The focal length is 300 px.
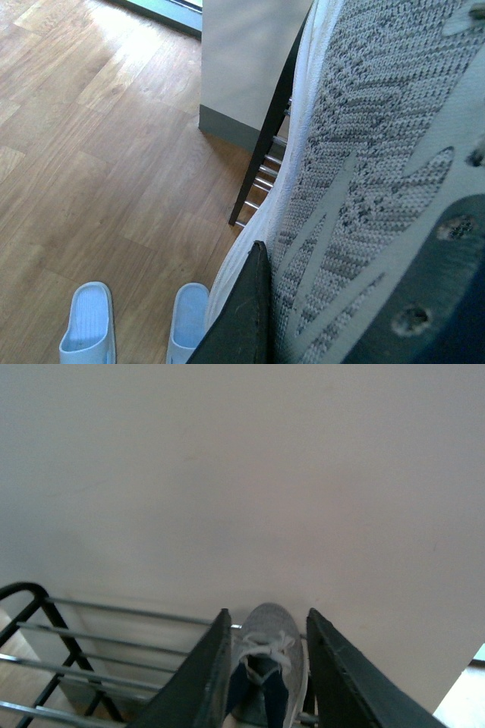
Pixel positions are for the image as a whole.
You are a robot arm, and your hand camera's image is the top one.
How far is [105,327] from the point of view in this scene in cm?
57.1

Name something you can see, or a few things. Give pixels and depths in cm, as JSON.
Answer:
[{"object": "held sneaker", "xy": [363, 152], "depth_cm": 7.2}, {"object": "floor", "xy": [90, 152], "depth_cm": 73.9}]

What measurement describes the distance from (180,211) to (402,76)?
0.664 metres

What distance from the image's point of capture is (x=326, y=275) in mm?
67

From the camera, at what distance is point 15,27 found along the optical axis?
0.882 m

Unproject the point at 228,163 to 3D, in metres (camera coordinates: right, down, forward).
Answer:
(-0.034, -0.056, 0.773)

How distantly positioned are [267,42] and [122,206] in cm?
46.8

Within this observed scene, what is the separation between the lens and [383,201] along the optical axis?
0.210ft

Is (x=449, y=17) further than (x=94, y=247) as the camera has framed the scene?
No

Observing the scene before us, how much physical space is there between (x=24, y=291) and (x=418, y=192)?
0.744 meters

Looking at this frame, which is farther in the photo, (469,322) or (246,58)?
(246,58)

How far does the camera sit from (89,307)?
58.3cm

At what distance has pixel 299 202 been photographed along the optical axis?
8.5 centimetres

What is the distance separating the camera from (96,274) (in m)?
0.627

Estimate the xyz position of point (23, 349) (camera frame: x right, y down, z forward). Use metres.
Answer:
(-0.407, 0.305, 0.559)

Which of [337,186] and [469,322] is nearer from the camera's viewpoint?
[469,322]

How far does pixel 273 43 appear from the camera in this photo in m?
0.482

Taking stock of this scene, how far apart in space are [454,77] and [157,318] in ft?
2.142
